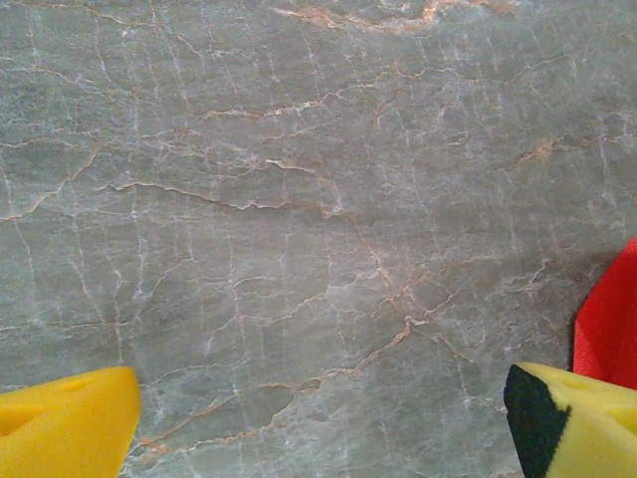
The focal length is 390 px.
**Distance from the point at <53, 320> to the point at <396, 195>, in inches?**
Roughly 6.3 inches

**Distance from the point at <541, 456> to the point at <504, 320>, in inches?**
Roughly 6.0 inches

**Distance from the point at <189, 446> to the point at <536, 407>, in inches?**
Roughly 4.9 inches

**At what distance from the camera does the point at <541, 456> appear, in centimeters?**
Roughly 7.8 centimeters

